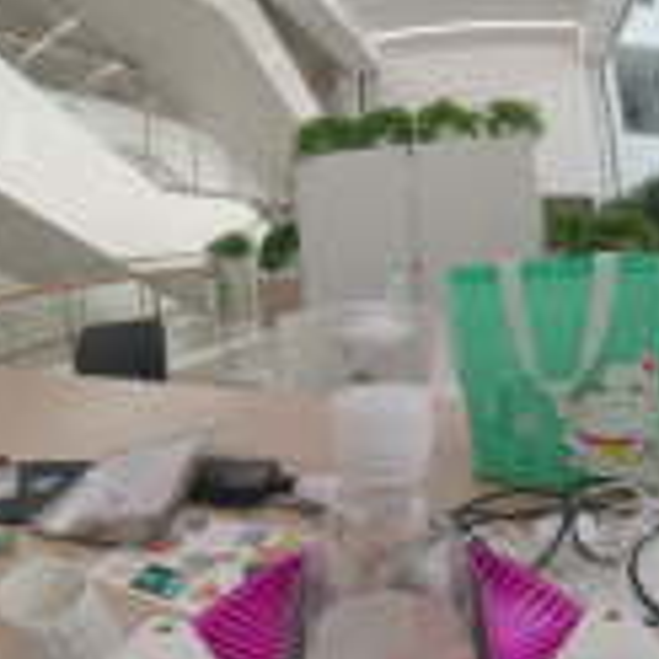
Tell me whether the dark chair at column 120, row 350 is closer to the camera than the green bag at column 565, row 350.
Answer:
No
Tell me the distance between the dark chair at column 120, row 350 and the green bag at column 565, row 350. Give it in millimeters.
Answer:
About 1529 mm
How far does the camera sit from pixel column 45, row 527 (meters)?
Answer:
About 0.416 m
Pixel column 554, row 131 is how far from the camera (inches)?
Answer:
About 243.8 in
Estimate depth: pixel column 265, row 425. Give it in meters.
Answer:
About 0.762 m
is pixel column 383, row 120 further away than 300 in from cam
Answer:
No
